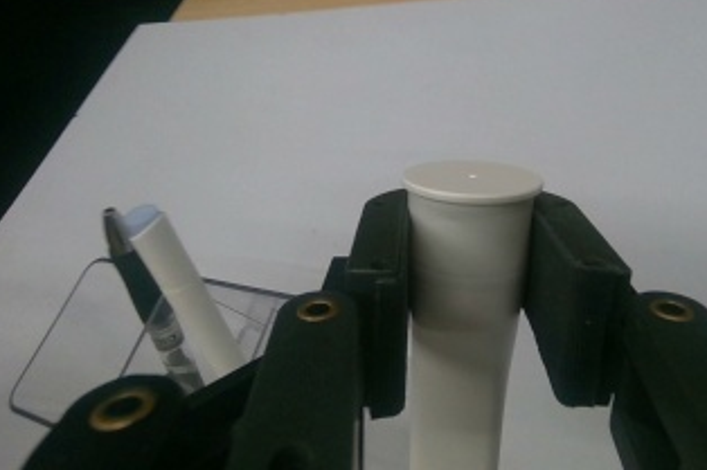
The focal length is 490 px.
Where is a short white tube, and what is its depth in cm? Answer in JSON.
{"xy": [154, 239], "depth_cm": 15.3}
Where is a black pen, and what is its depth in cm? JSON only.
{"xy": [154, 309], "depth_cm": 18.7}
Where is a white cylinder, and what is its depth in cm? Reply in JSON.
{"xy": [469, 194], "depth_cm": 8.3}
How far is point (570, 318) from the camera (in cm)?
7.3
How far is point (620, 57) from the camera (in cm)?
29.3
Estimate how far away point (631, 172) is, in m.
0.254
